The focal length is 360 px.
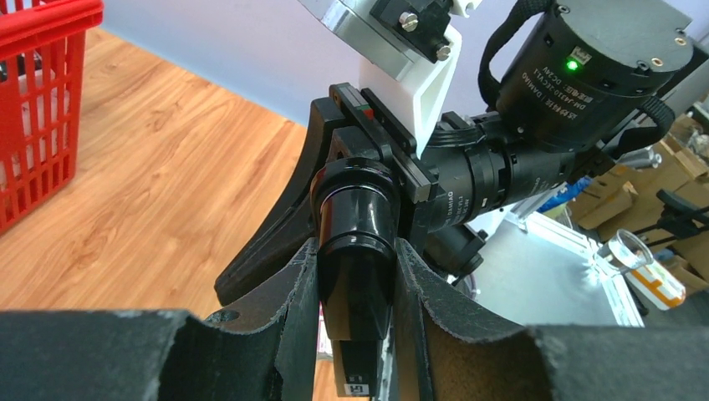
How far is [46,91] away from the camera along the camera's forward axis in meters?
0.32

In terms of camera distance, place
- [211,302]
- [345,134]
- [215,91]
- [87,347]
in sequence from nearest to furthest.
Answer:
1. [87,347]
2. [345,134]
3. [211,302]
4. [215,91]

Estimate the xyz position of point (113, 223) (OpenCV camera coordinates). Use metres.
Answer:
(-0.302, 0.024, 0.436)

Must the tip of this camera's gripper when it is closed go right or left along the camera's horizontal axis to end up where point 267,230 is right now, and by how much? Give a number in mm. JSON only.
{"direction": "left", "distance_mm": 46}

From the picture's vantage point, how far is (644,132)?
8.12 inches

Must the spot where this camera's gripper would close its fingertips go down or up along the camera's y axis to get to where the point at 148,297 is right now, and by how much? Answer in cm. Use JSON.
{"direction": "down", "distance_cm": 8.8}

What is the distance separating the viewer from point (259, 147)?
0.63 metres

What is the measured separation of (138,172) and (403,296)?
523 millimetres

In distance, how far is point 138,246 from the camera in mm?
432

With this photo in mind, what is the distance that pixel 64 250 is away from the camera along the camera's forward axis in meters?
0.39

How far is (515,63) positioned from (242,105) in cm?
60.5

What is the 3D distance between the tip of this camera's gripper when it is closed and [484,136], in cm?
9.1

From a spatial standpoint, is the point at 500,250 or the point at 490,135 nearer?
the point at 490,135

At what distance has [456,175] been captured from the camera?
0.584 ft

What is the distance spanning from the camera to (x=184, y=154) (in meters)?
0.55

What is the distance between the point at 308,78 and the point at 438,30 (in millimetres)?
641

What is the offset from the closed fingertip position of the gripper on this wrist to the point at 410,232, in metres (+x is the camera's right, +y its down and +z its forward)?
(0.023, -0.005, 0.007)

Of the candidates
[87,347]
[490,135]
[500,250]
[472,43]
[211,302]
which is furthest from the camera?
[500,250]

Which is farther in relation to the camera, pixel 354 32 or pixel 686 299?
pixel 686 299

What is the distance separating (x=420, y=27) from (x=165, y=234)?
44.2cm

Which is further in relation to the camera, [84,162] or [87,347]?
[84,162]

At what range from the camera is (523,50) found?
0.17m

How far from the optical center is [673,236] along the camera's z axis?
2.28 meters

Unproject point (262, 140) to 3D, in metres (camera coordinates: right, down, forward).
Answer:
(-0.175, -0.113, 0.645)

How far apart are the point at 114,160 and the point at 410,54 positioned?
0.51 meters

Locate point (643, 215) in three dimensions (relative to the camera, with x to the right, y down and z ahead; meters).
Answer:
(1.881, 0.081, 2.383)

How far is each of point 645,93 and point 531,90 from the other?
0.04m
